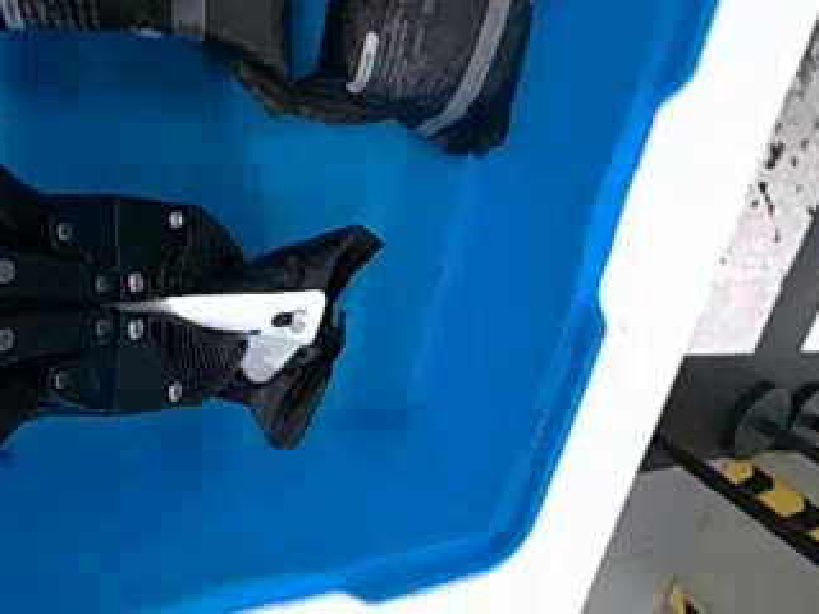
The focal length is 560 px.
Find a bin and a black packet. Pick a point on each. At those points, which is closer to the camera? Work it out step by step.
Bin: pixel (131, 515), depth ≈ 19.8 cm
Black packet: pixel (418, 57), depth ≈ 17.5 cm
Compare the depths: 17.5 < 19.8
Closer: black packet
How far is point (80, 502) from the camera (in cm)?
19.6
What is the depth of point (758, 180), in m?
1.584
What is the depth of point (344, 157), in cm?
22.4
